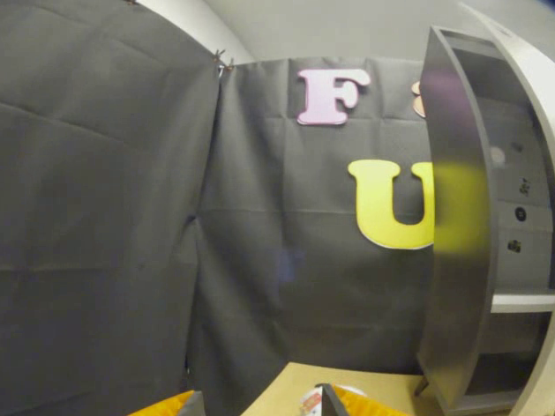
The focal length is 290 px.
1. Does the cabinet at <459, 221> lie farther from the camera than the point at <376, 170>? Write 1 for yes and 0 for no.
0
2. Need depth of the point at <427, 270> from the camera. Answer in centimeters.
77 cm
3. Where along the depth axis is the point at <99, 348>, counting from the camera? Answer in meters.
0.53 m
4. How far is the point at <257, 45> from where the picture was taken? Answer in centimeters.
257 cm
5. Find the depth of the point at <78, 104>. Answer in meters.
0.56 m
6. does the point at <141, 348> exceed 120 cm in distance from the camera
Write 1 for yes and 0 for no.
0
